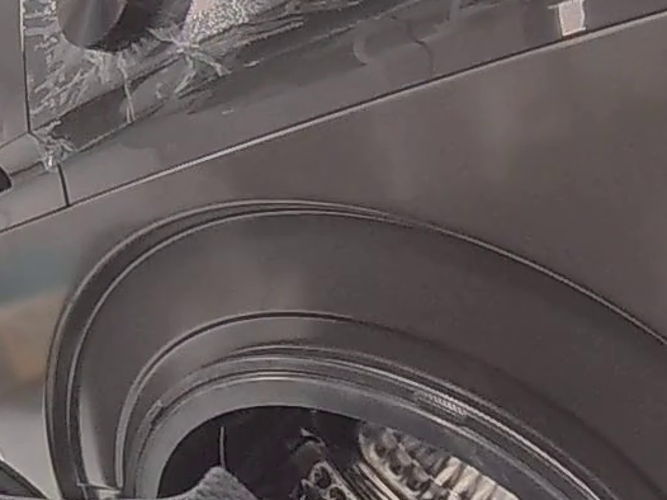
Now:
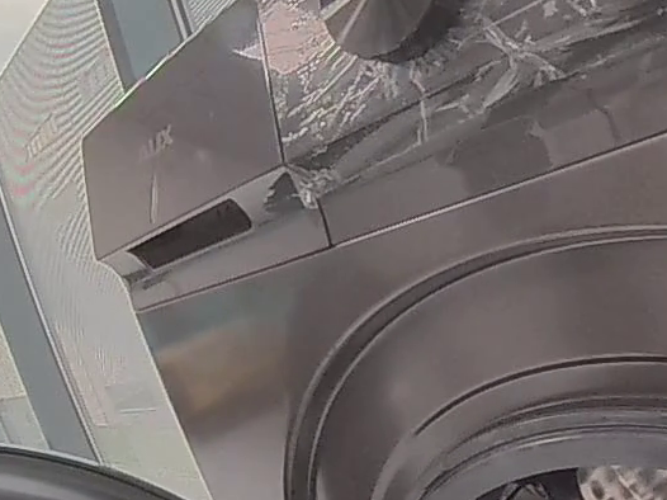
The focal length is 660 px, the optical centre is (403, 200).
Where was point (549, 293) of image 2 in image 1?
[228, 254]
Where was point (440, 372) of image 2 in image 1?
[156, 319]
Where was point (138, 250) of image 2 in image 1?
out of view
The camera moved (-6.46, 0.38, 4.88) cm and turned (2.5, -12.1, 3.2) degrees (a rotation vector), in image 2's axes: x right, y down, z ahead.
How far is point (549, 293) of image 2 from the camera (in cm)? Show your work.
In image 1: (228, 254)
Lens distortion: small
Corrected for the turn = (228, 254) rotated by (-2.5, 12.1, -3.2) degrees = (375, 287)
Disparity in x = 375 - 549 = -174 px
Pixels from centre = 375 - 403 = -28 px
Depth = (focal length × move right - pixels from centre × move ahead) / disparity = (660 × (-6.46) - (-28) × 4.88) / (-174) = (-4263.6 - (-136.64)) / (-174) = -4126.96 / (-174) = 23.7 cm
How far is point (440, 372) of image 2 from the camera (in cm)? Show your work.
In image 1: (156, 319)
Lens distortion: too large to triangulate
Estimated depth ≈ 27.0 cm
